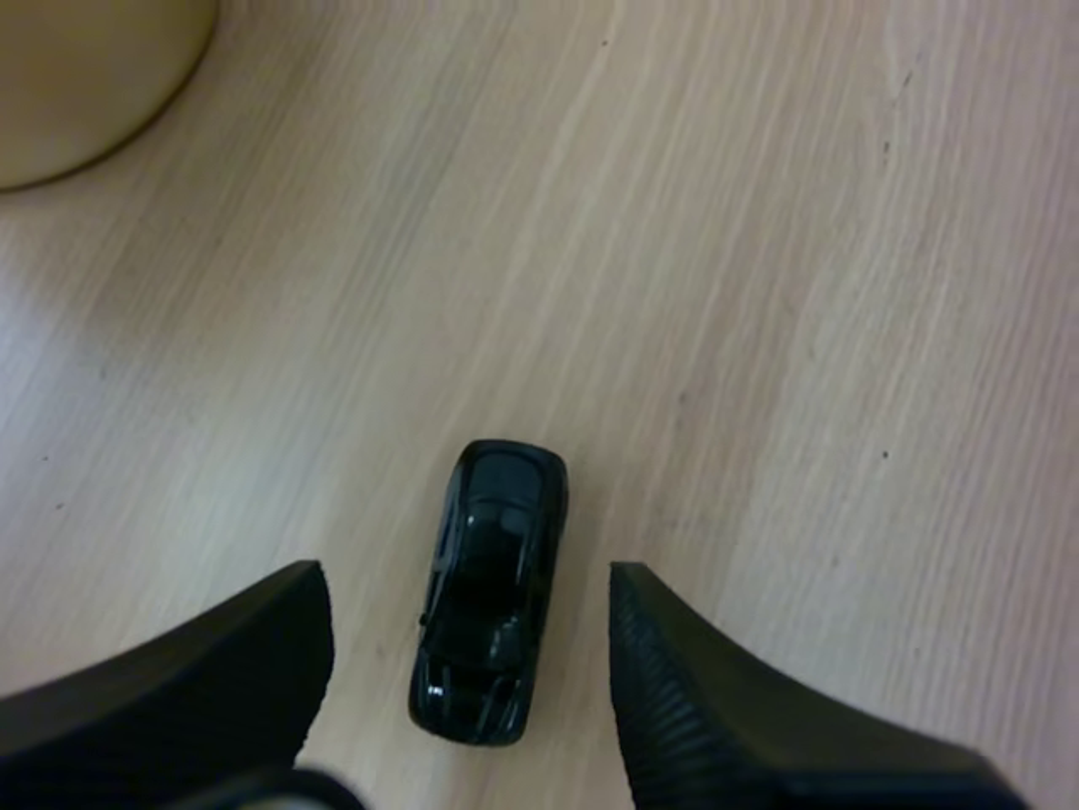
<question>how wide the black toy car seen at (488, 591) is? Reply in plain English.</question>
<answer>Edge to edge, the black toy car seen at (488, 591) spans 2.7 centimeters.</answer>
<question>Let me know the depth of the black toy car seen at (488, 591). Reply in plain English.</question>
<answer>The distance between the lens and the black toy car seen at (488, 591) is 14.1 centimeters.</answer>
